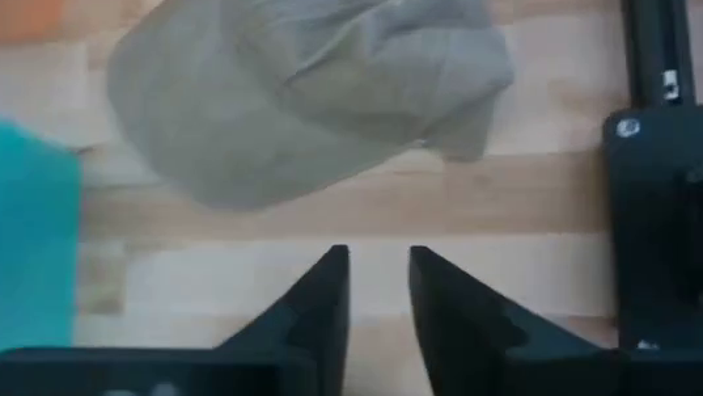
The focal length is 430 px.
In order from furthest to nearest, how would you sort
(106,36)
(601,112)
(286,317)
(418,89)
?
(106,36), (601,112), (418,89), (286,317)

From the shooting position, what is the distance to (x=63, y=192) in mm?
245

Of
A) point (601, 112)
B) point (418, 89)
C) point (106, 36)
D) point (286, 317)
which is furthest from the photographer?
point (106, 36)

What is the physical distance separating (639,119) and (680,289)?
0.269ft

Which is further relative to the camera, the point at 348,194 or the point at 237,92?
the point at 348,194

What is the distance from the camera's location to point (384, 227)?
0.798 feet

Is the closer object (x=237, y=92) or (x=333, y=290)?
(x=333, y=290)

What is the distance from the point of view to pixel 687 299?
0.665 ft

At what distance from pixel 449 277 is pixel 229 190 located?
0.187 meters

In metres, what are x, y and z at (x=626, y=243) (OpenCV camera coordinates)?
(0.133, 0.022, 0.209)

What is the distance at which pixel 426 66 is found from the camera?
19.4cm

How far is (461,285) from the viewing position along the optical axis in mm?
82

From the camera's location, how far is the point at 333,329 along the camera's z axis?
2.62 inches

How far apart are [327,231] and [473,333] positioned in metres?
0.182

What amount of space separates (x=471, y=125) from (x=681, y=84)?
0.101m

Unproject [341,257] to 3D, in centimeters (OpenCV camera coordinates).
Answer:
(-0.3, 1.4, 9.8)

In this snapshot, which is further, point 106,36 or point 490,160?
point 106,36

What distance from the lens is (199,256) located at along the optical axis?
0.253m

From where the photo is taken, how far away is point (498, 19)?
0.242 meters

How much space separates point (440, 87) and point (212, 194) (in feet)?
0.469

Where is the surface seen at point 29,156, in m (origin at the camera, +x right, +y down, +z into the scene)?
(-0.171, -0.022, 0.219)

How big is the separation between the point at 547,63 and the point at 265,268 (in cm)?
19.8

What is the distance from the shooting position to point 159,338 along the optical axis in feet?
0.832
